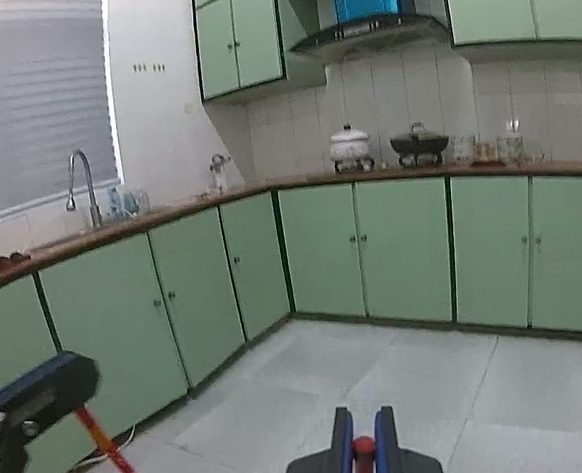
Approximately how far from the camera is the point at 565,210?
153.8 centimetres

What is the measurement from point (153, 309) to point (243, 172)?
1.510m

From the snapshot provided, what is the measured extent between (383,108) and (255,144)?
0.973 meters

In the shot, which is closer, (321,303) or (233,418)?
(233,418)

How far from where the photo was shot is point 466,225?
1.813m

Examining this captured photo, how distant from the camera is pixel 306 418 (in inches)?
58.79

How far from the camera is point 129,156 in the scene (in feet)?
7.337

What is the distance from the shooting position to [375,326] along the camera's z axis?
2.190 m

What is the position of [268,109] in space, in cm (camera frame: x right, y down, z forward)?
(-17.1, -87.4, 290.1)

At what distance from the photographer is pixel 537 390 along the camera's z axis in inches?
52.90

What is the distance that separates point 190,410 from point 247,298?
65.8 cm

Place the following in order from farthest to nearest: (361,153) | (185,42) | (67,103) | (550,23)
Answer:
(185,42), (361,153), (67,103), (550,23)

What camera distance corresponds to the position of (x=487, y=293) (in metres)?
1.826

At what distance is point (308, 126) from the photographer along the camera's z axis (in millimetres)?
2765

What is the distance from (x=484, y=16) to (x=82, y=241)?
187.1 cm

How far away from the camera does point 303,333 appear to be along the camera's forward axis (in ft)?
7.438

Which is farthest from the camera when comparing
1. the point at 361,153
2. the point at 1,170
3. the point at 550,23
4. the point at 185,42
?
the point at 185,42

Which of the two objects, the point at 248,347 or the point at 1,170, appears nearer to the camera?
the point at 1,170

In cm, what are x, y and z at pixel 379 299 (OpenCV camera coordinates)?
(44.6, 31.6, 215.8)

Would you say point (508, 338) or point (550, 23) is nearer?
point (550, 23)

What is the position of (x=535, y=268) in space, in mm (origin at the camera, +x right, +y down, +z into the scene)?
(1052, 110, 1667)

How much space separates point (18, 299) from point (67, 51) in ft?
4.424

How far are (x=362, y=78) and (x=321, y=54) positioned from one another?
1.072 ft
